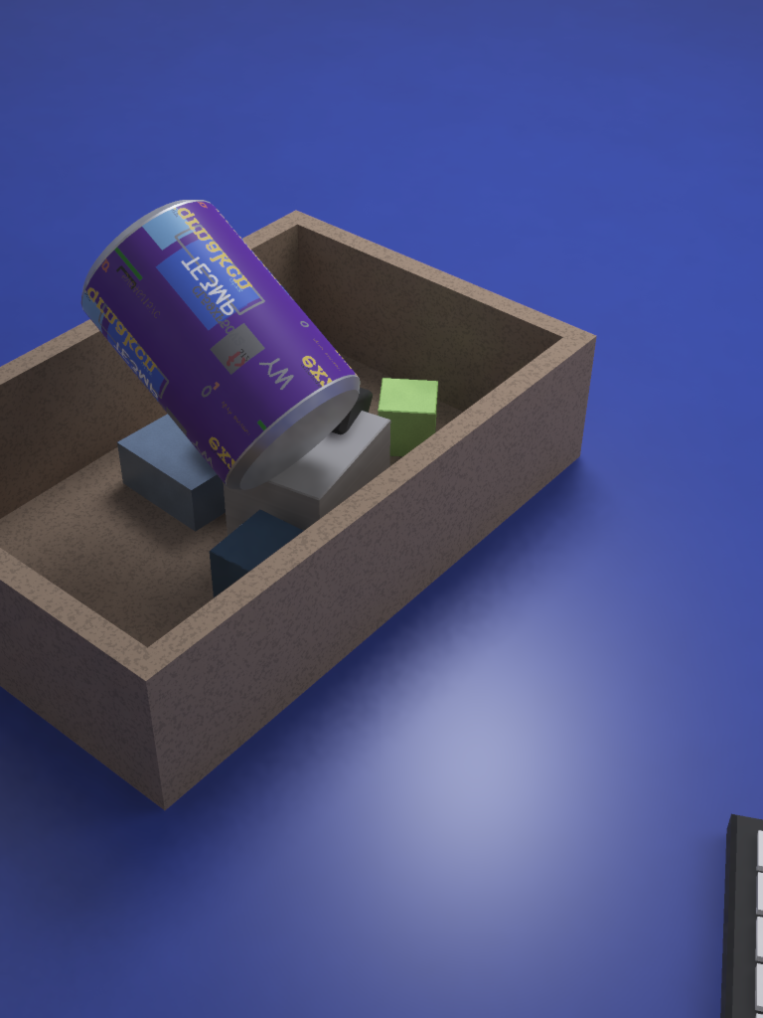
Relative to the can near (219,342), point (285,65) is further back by 56 cm.
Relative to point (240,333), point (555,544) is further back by 10 cm.
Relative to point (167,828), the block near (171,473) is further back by 12 cm.
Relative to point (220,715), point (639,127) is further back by 49 cm.
